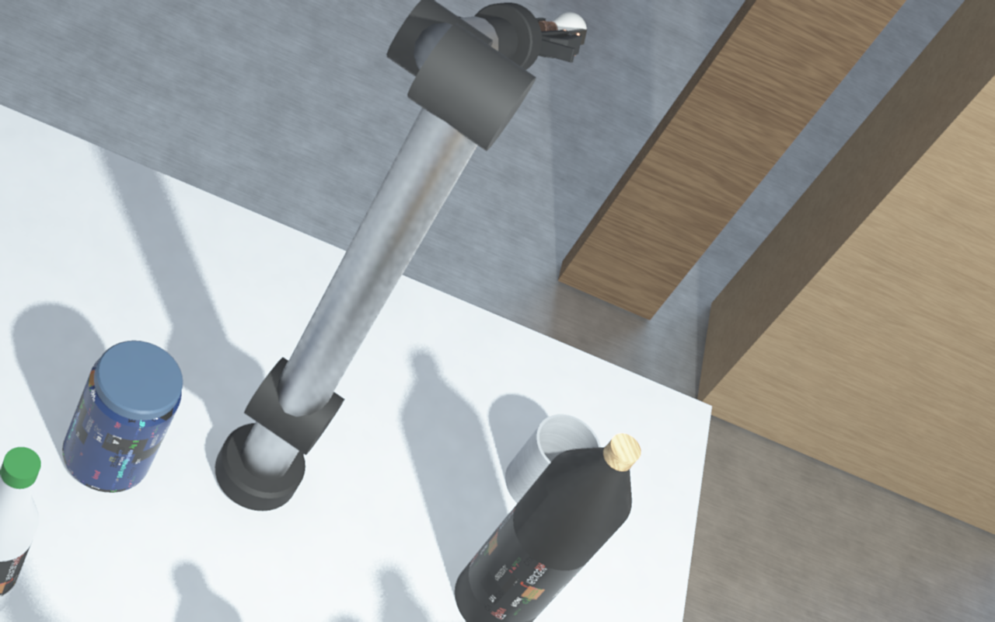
Q: what is distance of the spot at (207, 312) to the camera
Answer in cm. Number only.
A: 184
Q: Find the distance between the bottle at (549, 534) and the camera. Answer in cm. Number only.
A: 160
Q: In this picture, how far from the camera is the spot at (296, 415)? Answer in cm. Number only.
A: 162
Q: What's the distance to the jar at (123, 416) from the camera position? Answer in cm. Number only.
A: 157
Q: Along the viewing direction, how far away is the spot at (123, 392)? Answer in cm. Number only.
A: 157
Q: Are the camera and the spot at (116, 400) separated by more than 80 centimetres? Write 1 for yes and 0 for no.
A: 1
